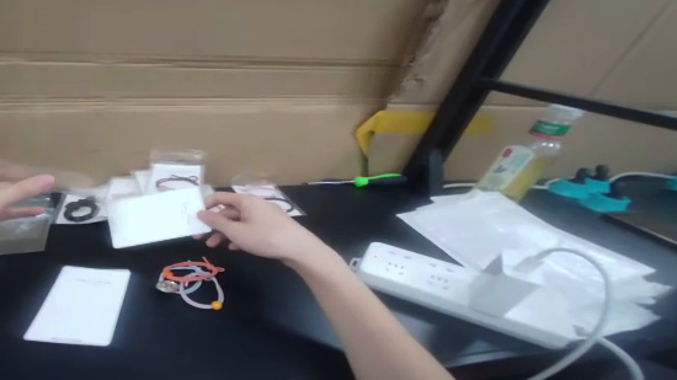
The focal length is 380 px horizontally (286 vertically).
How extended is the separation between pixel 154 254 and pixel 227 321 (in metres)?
0.128

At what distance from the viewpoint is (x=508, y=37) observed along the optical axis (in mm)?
630

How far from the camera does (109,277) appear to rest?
1.059ft

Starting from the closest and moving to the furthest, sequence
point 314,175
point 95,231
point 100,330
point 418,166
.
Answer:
point 100,330
point 95,231
point 314,175
point 418,166

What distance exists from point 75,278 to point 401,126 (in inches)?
21.86

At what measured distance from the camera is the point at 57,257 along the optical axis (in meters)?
0.325

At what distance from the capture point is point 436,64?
613mm

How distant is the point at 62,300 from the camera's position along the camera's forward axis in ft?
0.911

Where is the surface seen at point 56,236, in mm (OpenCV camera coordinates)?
(-313, 69, 356)

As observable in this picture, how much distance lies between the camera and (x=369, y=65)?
610 millimetres

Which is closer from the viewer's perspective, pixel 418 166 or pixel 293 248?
pixel 293 248

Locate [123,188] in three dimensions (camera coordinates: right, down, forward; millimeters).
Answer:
(-277, -6, 450)

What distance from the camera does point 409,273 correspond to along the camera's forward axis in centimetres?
44.4

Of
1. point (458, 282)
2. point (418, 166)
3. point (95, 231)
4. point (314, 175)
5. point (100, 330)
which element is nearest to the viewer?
point (100, 330)

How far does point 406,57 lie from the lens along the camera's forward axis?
629 millimetres

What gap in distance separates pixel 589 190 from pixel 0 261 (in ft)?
3.085

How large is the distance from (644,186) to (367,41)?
700 mm

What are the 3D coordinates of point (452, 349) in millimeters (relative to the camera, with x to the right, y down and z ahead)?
(99, 198, 407)

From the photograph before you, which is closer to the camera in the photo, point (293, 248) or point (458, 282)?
point (293, 248)

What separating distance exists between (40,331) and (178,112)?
15.14 inches

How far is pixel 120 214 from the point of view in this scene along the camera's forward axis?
35.8 cm

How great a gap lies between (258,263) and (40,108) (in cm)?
36.5

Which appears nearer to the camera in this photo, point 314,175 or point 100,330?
point 100,330
